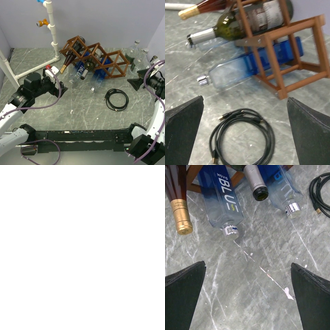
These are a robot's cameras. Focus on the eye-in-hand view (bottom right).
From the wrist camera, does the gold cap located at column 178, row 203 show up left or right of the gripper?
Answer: Left, that's it.
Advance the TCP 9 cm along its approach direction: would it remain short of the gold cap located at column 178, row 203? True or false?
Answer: True.
